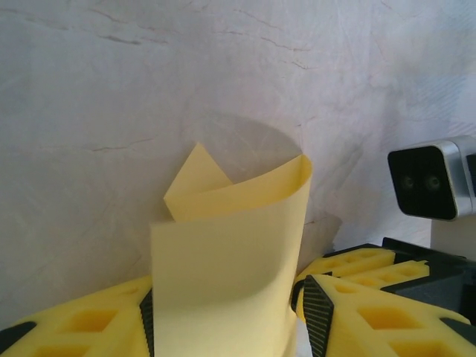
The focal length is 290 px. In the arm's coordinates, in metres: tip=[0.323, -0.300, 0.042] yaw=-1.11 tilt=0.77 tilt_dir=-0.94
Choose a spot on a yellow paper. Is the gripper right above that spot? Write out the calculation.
Yellow paper: at (235, 297)
Spot straight below the gripper: (236, 289)
Gap right in the picture ≈ 0.000 m
Gap up in the picture ≈ -0.003 m
Picture right, in the arm's axes = (cos(yaw), sin(yaw)) = (cos(-1.11), sin(-1.11)) = (0.445, -0.896)
Picture up, in the arm's axes = (-sin(yaw), cos(yaw)) = (0.896, 0.445)
Move = gap right * picture right + gap up * picture up = 0.000 * (0.445, -0.896) + (-0.003) * (0.896, 0.445) = (-0.003, -0.001) m
New position = tip + move = (0.323, -0.300) + (-0.003, -0.001) = (0.320, -0.301) m
Length of the move = sqrt((-0.003)^2 + (-0.001)^2) = 0.003 m
Lined up (within 0.02 m)? 0.003 < 0.02, so yes
